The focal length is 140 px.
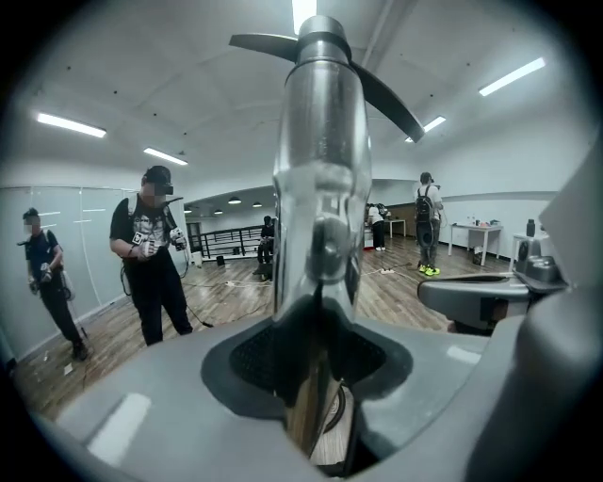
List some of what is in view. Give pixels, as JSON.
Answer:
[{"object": "wand", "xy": [318, 187]}]

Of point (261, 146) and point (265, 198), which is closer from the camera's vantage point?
point (261, 146)

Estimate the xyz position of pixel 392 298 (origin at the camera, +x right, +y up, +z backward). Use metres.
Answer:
(1.130, -0.728, -1.586)

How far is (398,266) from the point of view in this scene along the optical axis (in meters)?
2.588

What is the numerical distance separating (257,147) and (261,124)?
734 millimetres

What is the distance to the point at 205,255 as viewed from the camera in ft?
14.778

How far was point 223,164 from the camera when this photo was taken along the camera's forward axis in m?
3.796

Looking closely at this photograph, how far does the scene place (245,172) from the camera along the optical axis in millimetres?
3953

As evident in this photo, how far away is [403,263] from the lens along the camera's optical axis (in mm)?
2721

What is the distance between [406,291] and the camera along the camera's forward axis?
167.0cm

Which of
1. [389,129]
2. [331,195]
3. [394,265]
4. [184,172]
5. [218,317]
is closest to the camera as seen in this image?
[331,195]

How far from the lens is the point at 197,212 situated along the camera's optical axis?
462.1 cm

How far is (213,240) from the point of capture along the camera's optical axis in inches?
180.12

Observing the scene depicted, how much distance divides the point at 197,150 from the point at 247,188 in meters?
2.120

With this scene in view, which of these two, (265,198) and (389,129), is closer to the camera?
(389,129)

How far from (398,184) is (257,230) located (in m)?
6.280

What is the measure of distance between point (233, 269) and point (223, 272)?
0.252 meters

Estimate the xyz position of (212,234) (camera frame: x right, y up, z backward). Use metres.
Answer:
(-3.310, 0.271, -4.603)
